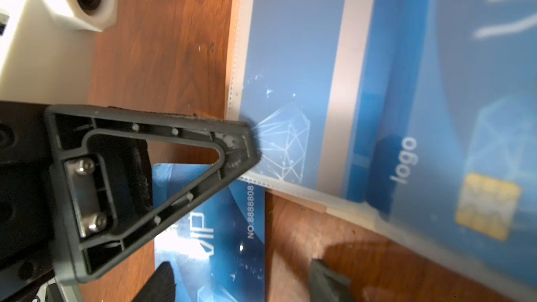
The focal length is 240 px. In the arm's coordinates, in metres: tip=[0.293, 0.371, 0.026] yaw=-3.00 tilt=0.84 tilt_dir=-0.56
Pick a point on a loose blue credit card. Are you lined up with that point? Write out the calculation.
Loose blue credit card: pixel (224, 261)
Spot straight below the gripper: (265, 263)
Error right in the picture ≈ -0.019 m
Error up in the picture ≈ -0.002 m
Picture right, in the arm's axes = (cos(yaw), sin(yaw)) = (cos(-3.00), sin(-3.00)) = (-0.990, -0.141)
Picture up, in the arm's axes = (-sin(yaw), cos(yaw)) = (0.141, -0.990)
Move = error right · picture right + error up · picture up = -0.019 · (-0.990, -0.141) + (-0.002) · (0.141, -0.990) = (0.019, 0.005) m
Target = tip + move = (0.293, 0.371) + (0.019, 0.005) = (0.312, 0.376) m
Length of the move = √(0.019² + 0.005²) = 0.01965 m
Lined up (within 0.02 m)? 0.01965 < 0.02, so yes
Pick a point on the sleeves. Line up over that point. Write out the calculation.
Sleeves: pixel (298, 49)
Spot straight below the gripper: (265, 263)
Error right in the picture ≈ 0.021 m
Error up in the picture ≈ 0.081 m
Picture right, in the arm's axes = (cos(yaw), sin(yaw)) = (cos(-3.00), sin(-3.00)) = (-0.990, -0.141)
Picture up, in the arm's axes = (-sin(yaw), cos(yaw)) = (0.141, -0.990)
Move = error right · picture right + error up · picture up = 0.021 · (-0.990, -0.141) + 0.081 · (0.141, -0.990) = (-0.009, -0.083) m
Target = tip + move = (0.293, 0.371) + (-0.009, -0.083) = (0.284, 0.288) m
Length of the move = √((-0.009)² + (-0.083)²) = 0.083 m
Lined up to begin with (within 0.02 m)? 0.083 ≥ 0.02, so no
